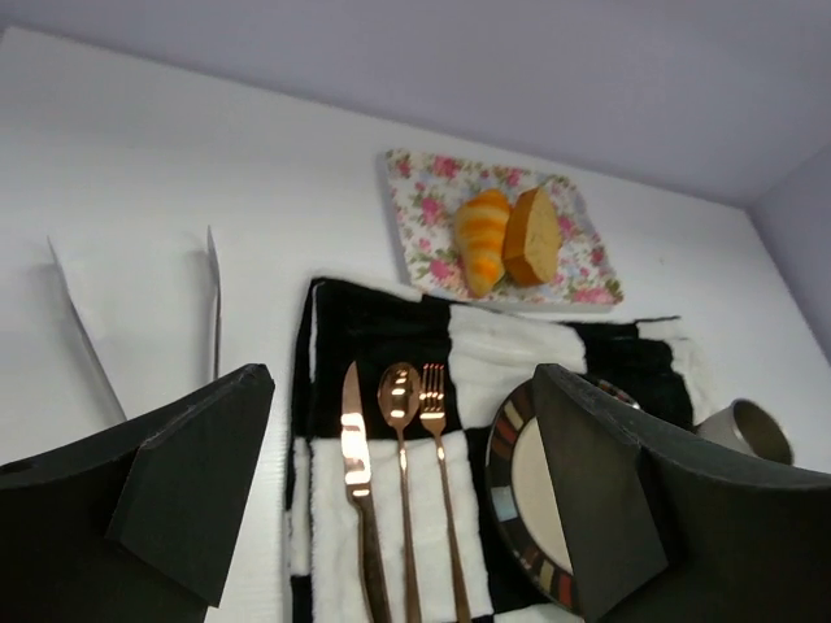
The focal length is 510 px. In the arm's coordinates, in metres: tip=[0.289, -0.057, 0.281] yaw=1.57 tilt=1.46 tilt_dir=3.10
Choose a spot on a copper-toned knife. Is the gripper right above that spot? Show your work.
Copper-toned knife: at (353, 428)
Where the gripper would land: (274, 531)
Offset right in the picture: about 0.051 m
Offset up in the picture: about 0.082 m
Picture right, in the arm's axes = (cos(yaw), sin(yaw)) = (cos(1.57), sin(1.57)) = (0.001, 1.000)
Picture up, in the arm's axes = (-sin(yaw), cos(yaw)) = (-1.000, 0.001)
Move = offset right * picture right + offset up * picture up = 0.051 * (0.001, 1.000) + 0.082 * (-1.000, 0.001) = (-0.082, 0.051) m
Target = tip + move = (0.289, -0.057) + (-0.082, 0.051) = (0.207, -0.006) m
Length of the move = sqrt((-0.082)^2 + 0.051^2) = 0.097 m
Lined up (within 0.02 m)? 0.097 >= 0.02, so no
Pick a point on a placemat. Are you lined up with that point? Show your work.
Placemat: at (384, 325)
Where the gripper would land: (274, 531)
Offset right in the picture: about 0.073 m
Offset up in the picture: about 0.185 m
Picture right, in the arm's axes = (cos(yaw), sin(yaw)) = (cos(1.57), sin(1.57)) = (0.001, 1.000)
Picture up, in the arm's axes = (-sin(yaw), cos(yaw)) = (-1.000, 0.001)
Move = offset right * picture right + offset up * picture up = 0.073 * (0.001, 1.000) + 0.185 * (-1.000, 0.001) = (-0.185, 0.073) m
Target = tip + move = (0.289, -0.057) + (-0.185, 0.073) = (0.104, 0.016) m
Length of the move = sqrt((-0.185)^2 + 0.073^2) = 0.199 m
Lined up (within 0.02 m)? 0.199 >= 0.02, so no
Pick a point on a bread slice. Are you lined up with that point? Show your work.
Bread slice: at (533, 234)
Where the gripper would land: (274, 531)
Offset right in the picture: about 0.226 m
Offset up in the picture: about 0.310 m
Picture right, in the arm's axes = (cos(yaw), sin(yaw)) = (cos(1.57), sin(1.57)) = (0.001, 1.000)
Picture up, in the arm's axes = (-sin(yaw), cos(yaw)) = (-1.000, 0.001)
Move = offset right * picture right + offset up * picture up = 0.226 * (0.001, 1.000) + 0.310 * (-1.000, 0.001) = (-0.310, 0.226) m
Target = tip + move = (0.289, -0.057) + (-0.310, 0.226) = (-0.021, 0.169) m
Length of the move = sqrt((-0.310)^2 + 0.226^2) = 0.384 m
Lined up (within 0.02 m)? 0.384 >= 0.02, so no
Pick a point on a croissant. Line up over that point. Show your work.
Croissant: at (481, 223)
Where the gripper would land: (274, 531)
Offset right in the picture: about 0.172 m
Offset up in the picture: about 0.323 m
Picture right, in the arm's axes = (cos(yaw), sin(yaw)) = (cos(1.57), sin(1.57)) = (0.001, 1.000)
Picture up, in the arm's axes = (-sin(yaw), cos(yaw)) = (-1.000, 0.001)
Move = offset right * picture right + offset up * picture up = 0.172 * (0.001, 1.000) + 0.323 * (-1.000, 0.001) = (-0.323, 0.172) m
Target = tip + move = (0.289, -0.057) + (-0.323, 0.172) = (-0.034, 0.115) m
Length of the move = sqrt((-0.323)^2 + 0.172^2) = 0.366 m
Lined up before the move (within 0.02 m)? 0.366 >= 0.02, so no
